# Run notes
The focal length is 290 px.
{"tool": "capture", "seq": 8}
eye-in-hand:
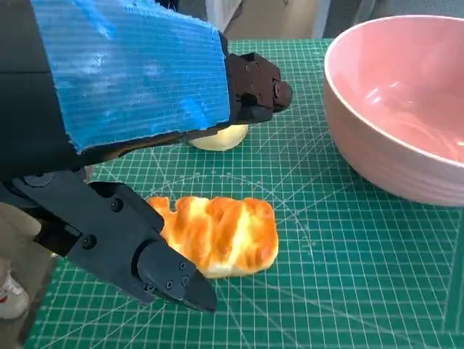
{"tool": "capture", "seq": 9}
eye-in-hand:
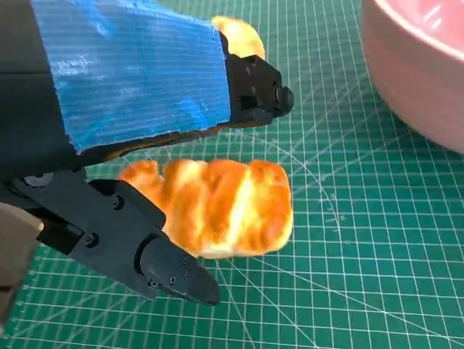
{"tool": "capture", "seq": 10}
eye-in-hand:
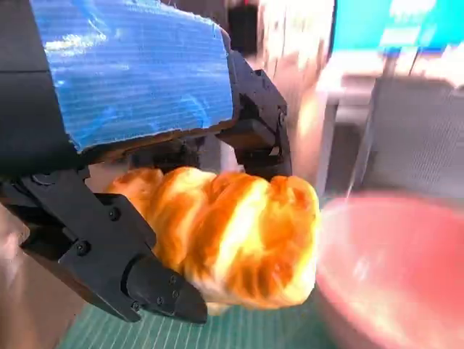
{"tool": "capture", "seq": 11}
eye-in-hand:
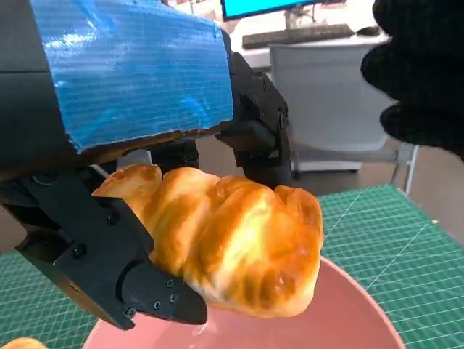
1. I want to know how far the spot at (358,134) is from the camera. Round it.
97 cm.
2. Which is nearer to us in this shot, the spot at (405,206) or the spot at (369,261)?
The spot at (369,261).
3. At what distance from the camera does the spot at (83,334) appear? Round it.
30 cm.
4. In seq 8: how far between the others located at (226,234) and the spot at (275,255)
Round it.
4 cm.
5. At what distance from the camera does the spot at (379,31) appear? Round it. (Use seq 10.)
101 cm.
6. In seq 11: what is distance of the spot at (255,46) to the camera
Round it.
97 cm.
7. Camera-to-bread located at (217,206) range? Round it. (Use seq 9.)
16 cm.
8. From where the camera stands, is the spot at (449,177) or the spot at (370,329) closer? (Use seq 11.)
The spot at (370,329).
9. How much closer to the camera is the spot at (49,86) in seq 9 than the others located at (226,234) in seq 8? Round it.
15 cm.
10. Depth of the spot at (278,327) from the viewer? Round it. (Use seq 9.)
16 cm.
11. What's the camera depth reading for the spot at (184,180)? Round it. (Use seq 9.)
17 cm.
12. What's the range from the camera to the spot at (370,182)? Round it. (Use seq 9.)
20 cm.
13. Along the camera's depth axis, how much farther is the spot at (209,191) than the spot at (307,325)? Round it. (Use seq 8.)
7 cm.
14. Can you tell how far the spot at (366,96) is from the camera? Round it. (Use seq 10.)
100 cm.
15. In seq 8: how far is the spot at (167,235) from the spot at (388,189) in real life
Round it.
17 cm.
